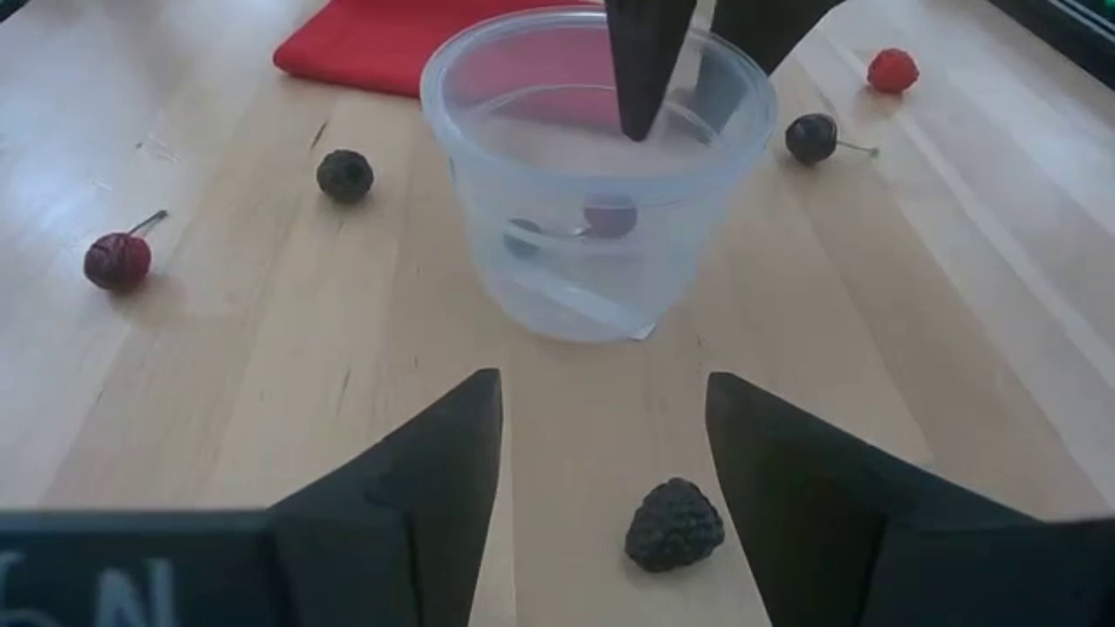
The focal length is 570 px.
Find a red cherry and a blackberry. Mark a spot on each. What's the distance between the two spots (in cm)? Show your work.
Red cherry: pixel (892, 72), depth: about 34.0 cm
Blackberry: pixel (675, 533), depth: about 16.0 cm
Difference across the image: about 27.0 cm
Depth difference = 34.0 - 16.0 = 18.0 cm
Total distance = sqrt(difference across the image^2 + depth difference^2) = sqrt(27.0^2 + 18.0^2) = 32.4 cm
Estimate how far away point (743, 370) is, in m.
0.213
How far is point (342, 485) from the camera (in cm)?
6.5
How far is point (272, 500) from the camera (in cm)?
17.5
